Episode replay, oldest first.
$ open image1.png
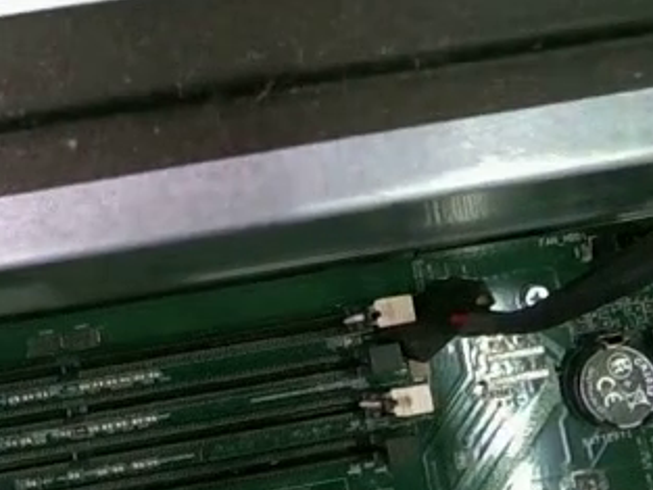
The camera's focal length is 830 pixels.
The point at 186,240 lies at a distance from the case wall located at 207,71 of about 1.2 centimetres.
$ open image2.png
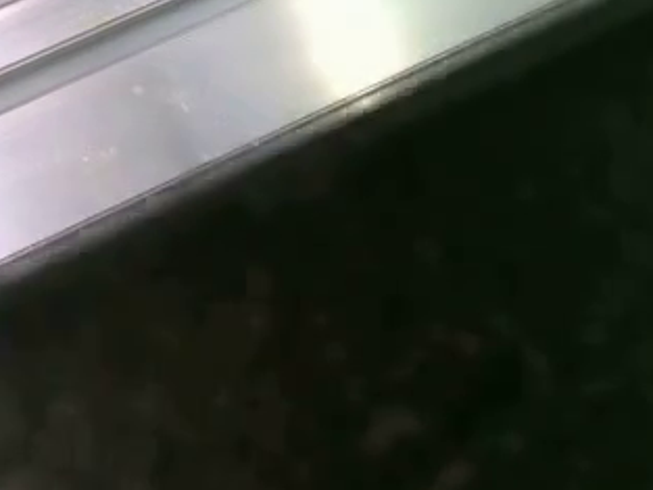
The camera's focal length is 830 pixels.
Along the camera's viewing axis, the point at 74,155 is 18.7 centimetres out.
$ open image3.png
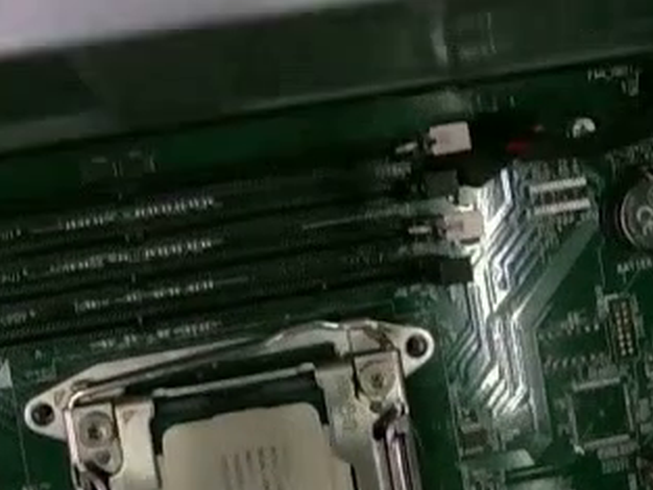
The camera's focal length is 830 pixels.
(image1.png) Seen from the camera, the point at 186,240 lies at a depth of 6.0 centimetres.
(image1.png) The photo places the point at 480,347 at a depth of 21.2 centimetres.
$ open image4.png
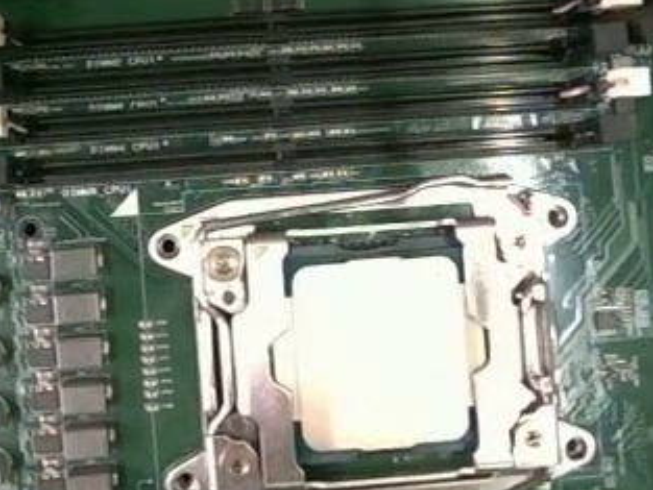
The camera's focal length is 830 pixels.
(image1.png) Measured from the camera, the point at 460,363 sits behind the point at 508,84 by 14.8 centimetres.
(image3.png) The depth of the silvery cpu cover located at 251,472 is 19.9 centimetres.
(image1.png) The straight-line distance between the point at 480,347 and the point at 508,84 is 15.5 centimetres.
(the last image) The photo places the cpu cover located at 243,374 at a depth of 19.0 centimetres.
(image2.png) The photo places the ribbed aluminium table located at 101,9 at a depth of 18.9 centimetres.
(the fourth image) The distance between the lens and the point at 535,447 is 20.0 centimetres.
